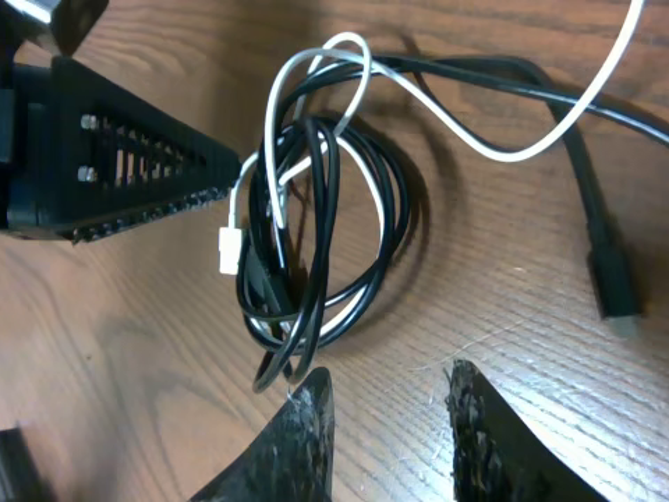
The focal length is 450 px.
Q: What's the distance from the claw tips to the white plug?
A: 186 millimetres.
